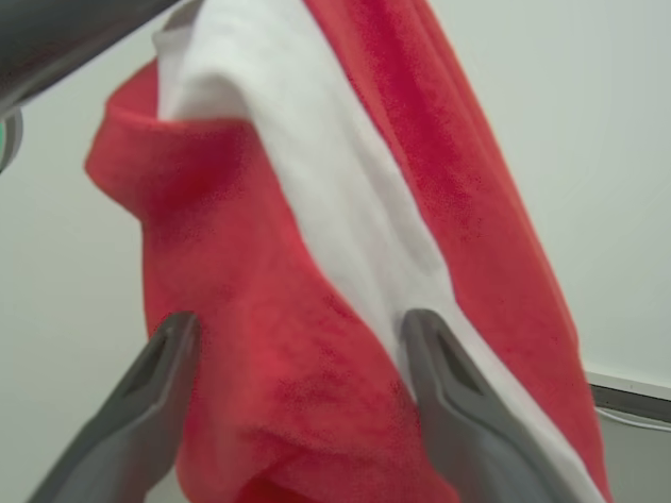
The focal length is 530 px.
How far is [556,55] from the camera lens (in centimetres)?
73.2

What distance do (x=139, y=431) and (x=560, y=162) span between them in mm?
793

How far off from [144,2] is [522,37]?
734mm

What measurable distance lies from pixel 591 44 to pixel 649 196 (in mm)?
212

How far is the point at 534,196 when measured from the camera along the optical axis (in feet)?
2.676

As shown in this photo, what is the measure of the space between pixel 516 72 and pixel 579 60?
79 millimetres

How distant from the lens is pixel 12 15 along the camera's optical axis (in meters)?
0.096

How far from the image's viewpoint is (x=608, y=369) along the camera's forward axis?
2.785 feet

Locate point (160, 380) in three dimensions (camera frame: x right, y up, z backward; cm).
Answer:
(-3.2, -2.3, -9.1)

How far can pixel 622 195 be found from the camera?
2.464 ft

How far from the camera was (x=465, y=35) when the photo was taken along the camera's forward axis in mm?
779

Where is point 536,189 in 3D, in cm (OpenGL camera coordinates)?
(29.4, 9.0, -81.0)

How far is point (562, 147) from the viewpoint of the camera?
0.771 m

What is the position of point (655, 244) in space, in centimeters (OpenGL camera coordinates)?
(43.2, 0.9, -75.1)

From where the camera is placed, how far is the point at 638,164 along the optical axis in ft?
2.385

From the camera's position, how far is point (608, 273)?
80.0 cm
